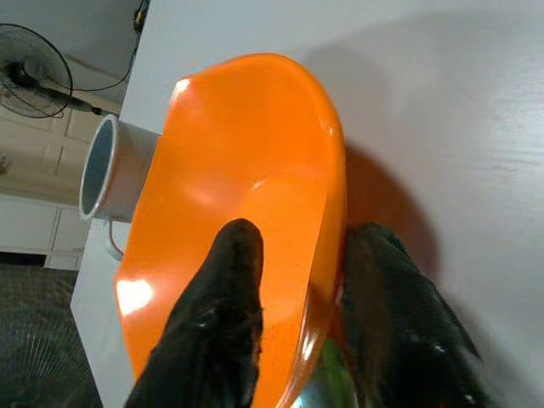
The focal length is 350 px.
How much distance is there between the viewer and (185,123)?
9.36 inches

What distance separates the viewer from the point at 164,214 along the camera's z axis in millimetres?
255

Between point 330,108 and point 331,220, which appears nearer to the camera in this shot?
point 331,220

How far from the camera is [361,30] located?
0.198 m

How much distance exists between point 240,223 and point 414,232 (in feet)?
0.300

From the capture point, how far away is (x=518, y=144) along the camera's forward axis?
0.127 metres

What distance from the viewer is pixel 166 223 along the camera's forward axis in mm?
256

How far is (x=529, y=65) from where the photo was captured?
0.129m

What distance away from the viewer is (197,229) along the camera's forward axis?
0.832ft

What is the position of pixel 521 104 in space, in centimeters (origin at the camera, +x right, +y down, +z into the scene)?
(9.4, -3.6, 12.9)

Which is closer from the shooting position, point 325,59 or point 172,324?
point 172,324

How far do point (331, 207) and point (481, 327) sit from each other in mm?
80

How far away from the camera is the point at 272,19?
27.4 centimetres

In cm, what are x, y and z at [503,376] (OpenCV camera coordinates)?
(8.1, 6.1, 12.0)

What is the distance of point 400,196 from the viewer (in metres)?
0.160

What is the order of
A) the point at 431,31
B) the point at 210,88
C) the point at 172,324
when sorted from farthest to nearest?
1. the point at 210,88
2. the point at 431,31
3. the point at 172,324

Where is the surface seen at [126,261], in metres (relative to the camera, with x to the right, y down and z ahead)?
(-0.105, 0.044, 0.248)

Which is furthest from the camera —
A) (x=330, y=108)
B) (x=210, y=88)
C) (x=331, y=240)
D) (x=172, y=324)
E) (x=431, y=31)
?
(x=210, y=88)

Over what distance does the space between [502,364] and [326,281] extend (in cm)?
8.0

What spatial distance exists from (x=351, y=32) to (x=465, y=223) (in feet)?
0.433

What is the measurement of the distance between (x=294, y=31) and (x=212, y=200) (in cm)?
13.6

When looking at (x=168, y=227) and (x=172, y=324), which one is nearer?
(x=172, y=324)
